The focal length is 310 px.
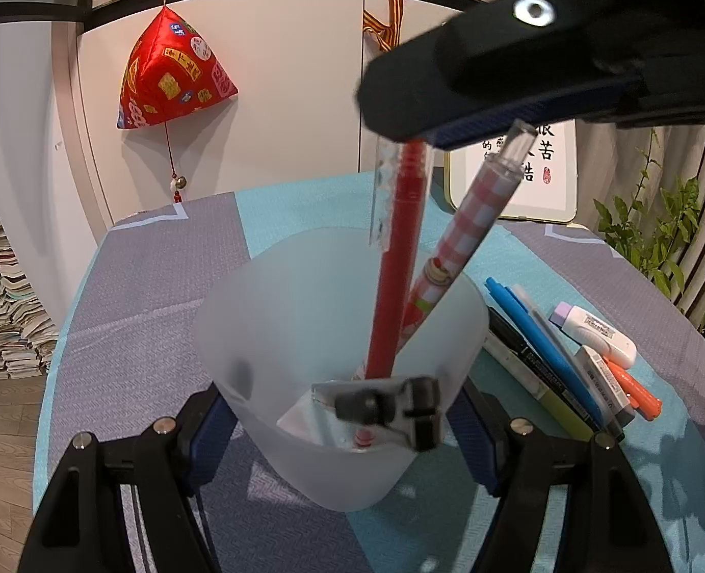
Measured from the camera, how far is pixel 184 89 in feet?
1.041

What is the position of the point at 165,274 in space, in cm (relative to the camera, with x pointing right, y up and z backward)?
(-15.6, 1.0, -22.9)

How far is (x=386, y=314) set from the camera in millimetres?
84

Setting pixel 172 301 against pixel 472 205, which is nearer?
pixel 472 205

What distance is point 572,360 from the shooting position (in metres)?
0.169

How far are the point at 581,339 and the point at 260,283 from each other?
0.217m

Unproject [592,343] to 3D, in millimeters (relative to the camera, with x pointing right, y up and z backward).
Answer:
(173, -42, -174)

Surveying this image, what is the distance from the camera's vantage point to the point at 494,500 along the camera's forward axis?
0.365ft

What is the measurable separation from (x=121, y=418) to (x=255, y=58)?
0.531m

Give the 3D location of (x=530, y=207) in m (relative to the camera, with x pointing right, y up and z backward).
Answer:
(0.210, 0.093, -0.318)

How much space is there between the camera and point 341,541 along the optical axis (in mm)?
99

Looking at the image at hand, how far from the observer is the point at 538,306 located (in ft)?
0.702

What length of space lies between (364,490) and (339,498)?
0.046 feet

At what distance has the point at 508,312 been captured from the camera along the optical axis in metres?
0.208

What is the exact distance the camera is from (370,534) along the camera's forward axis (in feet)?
0.337

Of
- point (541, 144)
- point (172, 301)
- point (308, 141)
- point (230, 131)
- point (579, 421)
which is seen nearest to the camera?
point (579, 421)

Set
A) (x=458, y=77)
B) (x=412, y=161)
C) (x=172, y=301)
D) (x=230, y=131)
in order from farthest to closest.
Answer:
(x=230, y=131), (x=172, y=301), (x=412, y=161), (x=458, y=77)

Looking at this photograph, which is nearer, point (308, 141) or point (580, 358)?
point (580, 358)

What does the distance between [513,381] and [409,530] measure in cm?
10.7

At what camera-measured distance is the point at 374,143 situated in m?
0.585

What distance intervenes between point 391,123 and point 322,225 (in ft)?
0.795

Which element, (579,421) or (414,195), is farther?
(579,421)

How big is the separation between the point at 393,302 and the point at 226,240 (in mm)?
232
